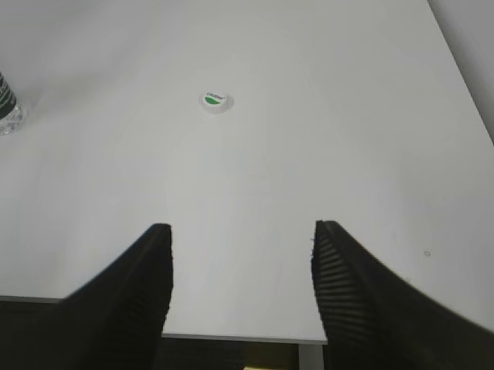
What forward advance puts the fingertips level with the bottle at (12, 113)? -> 33.1 centimeters
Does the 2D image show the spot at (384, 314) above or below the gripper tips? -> Below
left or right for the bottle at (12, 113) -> Left
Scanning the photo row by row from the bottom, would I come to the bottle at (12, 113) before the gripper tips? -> No
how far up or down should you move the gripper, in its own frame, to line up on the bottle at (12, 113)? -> Down: 4.8 centimeters
